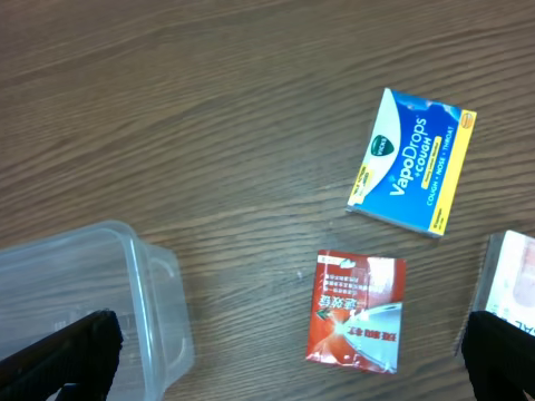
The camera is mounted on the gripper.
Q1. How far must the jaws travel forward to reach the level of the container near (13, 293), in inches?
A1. 8.1 in

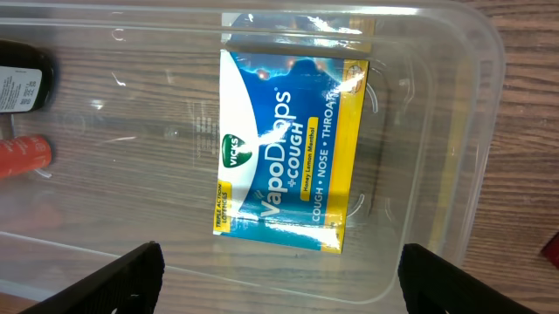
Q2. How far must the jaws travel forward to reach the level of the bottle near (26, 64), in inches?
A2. 5.1 in

